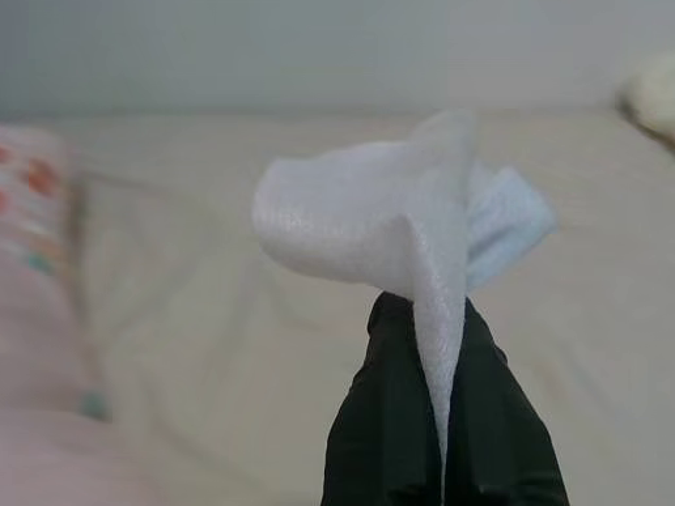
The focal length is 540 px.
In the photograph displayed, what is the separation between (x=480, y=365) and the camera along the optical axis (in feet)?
0.228

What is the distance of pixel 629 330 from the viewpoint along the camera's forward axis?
1.340ft

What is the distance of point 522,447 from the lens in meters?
0.062

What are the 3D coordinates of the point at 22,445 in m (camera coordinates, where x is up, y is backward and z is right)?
(-0.079, -0.225, -0.129)

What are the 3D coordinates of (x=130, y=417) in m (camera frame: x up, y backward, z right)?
(-0.112, -0.369, -0.141)

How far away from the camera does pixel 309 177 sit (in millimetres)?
116

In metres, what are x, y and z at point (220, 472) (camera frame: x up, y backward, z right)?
(-0.135, -0.330, -0.072)

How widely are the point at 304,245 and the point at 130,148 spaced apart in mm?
796

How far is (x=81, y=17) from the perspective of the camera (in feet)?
2.952

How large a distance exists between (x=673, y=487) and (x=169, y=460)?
0.304m

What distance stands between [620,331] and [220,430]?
313 mm

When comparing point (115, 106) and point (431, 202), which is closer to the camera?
point (431, 202)

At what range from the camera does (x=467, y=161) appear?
0.105 metres

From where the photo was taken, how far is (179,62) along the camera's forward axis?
3.020 ft

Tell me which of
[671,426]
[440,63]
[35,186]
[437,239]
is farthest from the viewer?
[440,63]

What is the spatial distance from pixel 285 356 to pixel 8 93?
2.888 feet

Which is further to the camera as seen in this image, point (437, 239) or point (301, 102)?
point (301, 102)

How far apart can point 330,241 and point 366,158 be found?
31 millimetres

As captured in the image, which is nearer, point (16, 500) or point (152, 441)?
point (16, 500)

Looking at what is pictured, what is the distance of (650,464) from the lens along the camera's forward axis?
0.310 m

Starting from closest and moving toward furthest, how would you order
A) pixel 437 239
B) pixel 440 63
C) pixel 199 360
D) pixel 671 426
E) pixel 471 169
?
pixel 437 239
pixel 471 169
pixel 671 426
pixel 199 360
pixel 440 63

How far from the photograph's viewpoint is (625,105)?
0.837m

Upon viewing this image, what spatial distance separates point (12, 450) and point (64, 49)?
0.896m
